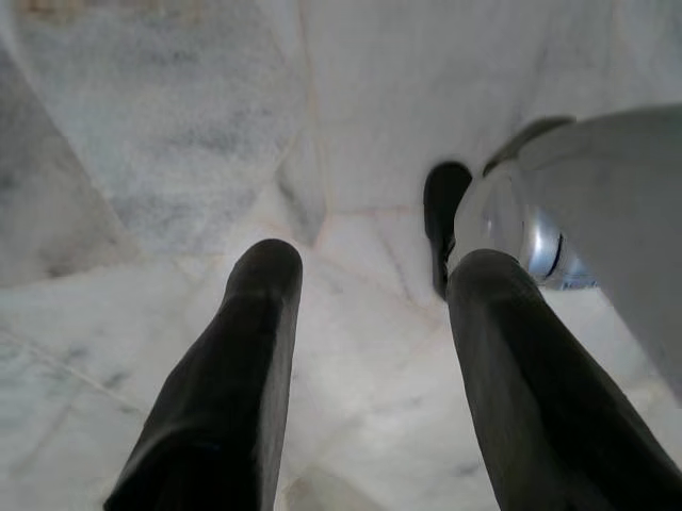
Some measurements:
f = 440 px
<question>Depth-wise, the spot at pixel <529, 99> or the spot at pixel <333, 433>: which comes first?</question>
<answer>the spot at pixel <529, 99></answer>
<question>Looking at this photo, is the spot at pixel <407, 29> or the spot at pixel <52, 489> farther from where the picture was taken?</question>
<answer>the spot at pixel <52, 489></answer>
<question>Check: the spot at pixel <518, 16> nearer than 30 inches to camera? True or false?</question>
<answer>true</answer>
